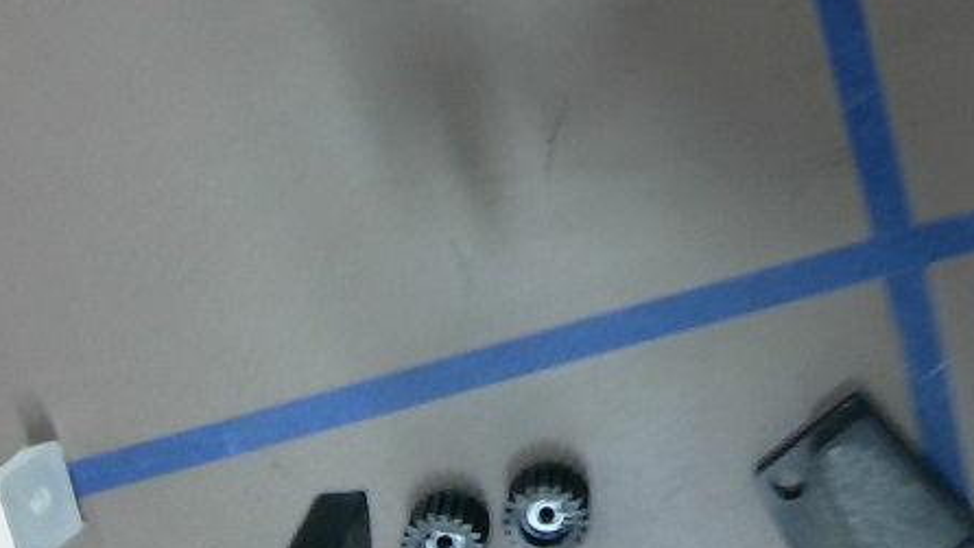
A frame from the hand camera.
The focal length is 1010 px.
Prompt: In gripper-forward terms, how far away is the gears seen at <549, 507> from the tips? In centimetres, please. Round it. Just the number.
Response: 9

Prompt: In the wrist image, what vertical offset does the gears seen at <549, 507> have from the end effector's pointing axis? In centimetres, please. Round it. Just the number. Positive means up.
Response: -4

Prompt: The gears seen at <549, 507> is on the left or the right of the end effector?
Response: left

